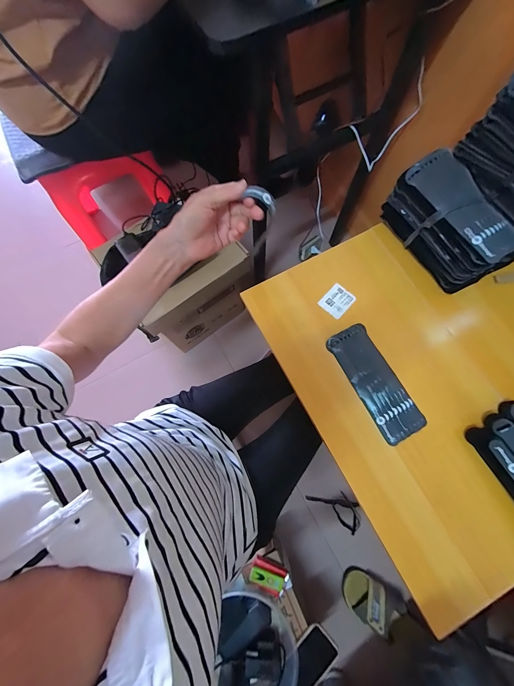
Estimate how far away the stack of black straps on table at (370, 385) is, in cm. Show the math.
Opposite edges: (343, 330), (410, 436)
Actual size ≈ 21.5 cm
Apparent size = √((410 - 343)² + (436 - 330)²) = 125 px
Focal length ≈ 270 px
Distance from the camera = focal length × actual size / apparent size = 270 × 21.5 / 125 = 46.4 cm
